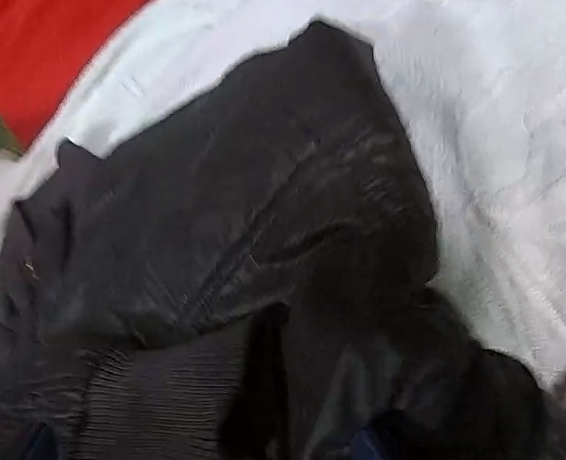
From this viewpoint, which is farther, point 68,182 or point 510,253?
point 68,182

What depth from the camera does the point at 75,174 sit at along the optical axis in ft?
1.118

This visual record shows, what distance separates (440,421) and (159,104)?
0.998 ft

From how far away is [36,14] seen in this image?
55.1cm

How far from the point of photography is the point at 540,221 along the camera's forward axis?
5.69 inches

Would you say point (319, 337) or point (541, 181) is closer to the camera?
point (319, 337)

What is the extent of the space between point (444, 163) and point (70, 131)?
1.273ft

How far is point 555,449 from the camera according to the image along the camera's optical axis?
0.096m

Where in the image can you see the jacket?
(229, 297)

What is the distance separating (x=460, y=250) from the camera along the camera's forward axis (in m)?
0.160

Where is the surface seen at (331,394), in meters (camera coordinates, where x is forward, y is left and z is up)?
(0.112, -0.013, -0.040)

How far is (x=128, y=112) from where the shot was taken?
36.8cm

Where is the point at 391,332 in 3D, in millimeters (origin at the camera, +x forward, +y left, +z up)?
(110, -27, -24)

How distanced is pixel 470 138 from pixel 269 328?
0.355ft

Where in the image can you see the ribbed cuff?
[168, 435]

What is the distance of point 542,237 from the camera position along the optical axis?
142 mm

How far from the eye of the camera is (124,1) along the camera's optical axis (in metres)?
0.532

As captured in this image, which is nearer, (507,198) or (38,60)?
(507,198)

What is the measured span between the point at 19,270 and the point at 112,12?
37.0 centimetres
